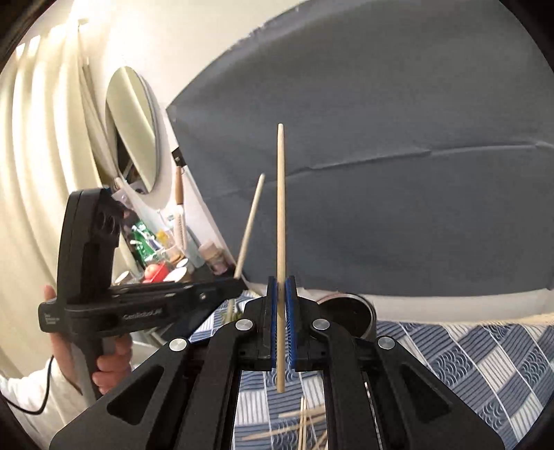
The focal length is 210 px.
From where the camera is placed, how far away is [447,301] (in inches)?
12.95

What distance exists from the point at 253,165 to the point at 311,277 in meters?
0.30

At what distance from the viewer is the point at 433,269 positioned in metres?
0.32

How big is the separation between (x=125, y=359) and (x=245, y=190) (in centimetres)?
42.5

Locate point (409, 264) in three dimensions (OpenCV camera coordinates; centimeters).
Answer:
(25.8, 6.5, 35.2)

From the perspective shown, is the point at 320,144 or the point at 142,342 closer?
the point at 320,144

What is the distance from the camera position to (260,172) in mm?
434

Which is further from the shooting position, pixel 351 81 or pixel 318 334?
pixel 351 81

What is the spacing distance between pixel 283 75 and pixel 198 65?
0.24 m

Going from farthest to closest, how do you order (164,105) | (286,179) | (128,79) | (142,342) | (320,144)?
(128,79) → (142,342) → (164,105) → (286,179) → (320,144)

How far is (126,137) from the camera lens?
2.975 feet

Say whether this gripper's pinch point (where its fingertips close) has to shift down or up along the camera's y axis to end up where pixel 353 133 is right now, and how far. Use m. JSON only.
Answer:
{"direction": "up", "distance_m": 0.189}

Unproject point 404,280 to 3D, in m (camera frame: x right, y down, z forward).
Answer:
(0.266, 0.103, 0.376)

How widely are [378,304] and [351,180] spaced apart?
0.30 metres

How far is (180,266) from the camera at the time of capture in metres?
0.71

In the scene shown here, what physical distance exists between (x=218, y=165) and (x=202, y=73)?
0.778ft

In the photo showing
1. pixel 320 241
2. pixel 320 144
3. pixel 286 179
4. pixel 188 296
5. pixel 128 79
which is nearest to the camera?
pixel 188 296

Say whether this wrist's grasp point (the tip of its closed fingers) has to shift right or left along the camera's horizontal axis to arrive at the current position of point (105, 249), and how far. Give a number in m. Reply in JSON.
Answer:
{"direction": "left", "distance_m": 0.137}

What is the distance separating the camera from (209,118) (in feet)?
1.41

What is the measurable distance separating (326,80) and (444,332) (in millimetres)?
493

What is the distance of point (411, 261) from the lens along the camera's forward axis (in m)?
0.35

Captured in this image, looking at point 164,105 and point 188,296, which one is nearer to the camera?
point 188,296

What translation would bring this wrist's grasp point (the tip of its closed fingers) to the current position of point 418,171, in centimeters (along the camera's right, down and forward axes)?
(21.6, -12.6, 13.4)

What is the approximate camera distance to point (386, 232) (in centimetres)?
34.8

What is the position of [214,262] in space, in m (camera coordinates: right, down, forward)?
(-0.200, 0.105, 0.668)

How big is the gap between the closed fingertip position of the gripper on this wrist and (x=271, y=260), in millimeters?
448

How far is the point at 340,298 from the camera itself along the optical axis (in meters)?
0.29
